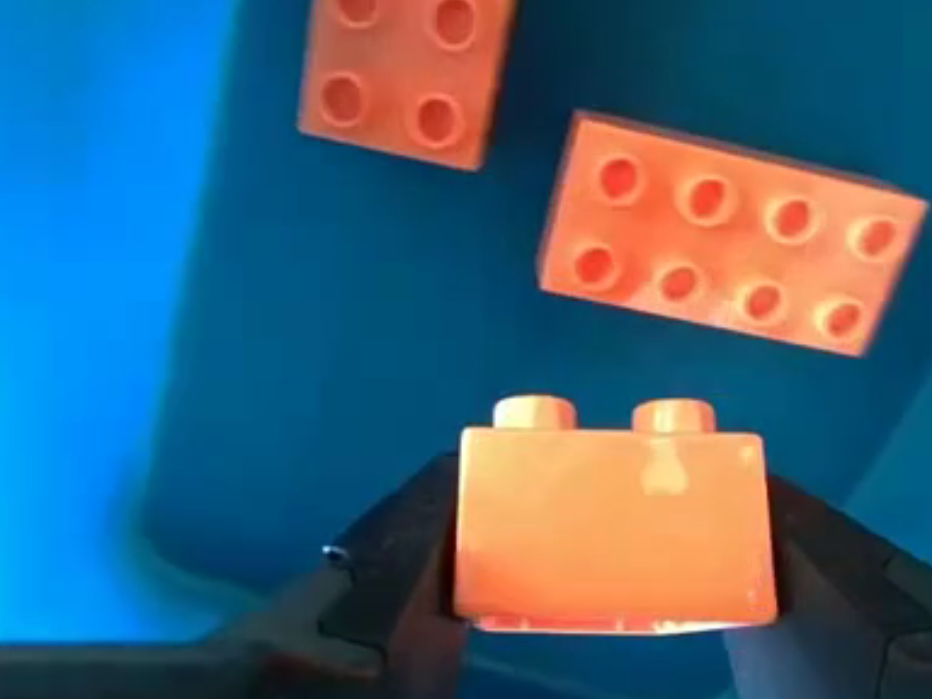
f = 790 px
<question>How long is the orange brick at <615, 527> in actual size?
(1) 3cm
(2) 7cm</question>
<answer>1</answer>
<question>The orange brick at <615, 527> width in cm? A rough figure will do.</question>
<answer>2cm</answer>
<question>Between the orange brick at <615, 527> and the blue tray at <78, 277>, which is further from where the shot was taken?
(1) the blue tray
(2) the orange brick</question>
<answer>1</answer>
